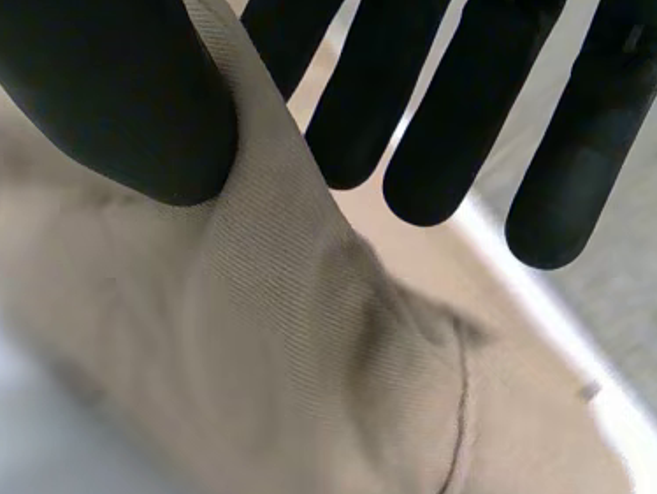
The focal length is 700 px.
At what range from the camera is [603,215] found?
0.610 m

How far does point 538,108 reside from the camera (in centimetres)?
65.1

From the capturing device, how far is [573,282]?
62.8 cm

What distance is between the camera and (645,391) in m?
0.592

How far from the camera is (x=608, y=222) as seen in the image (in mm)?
607

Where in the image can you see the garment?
(359, 410)

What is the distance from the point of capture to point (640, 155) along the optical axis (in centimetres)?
59.0

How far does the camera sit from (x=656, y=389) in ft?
1.927
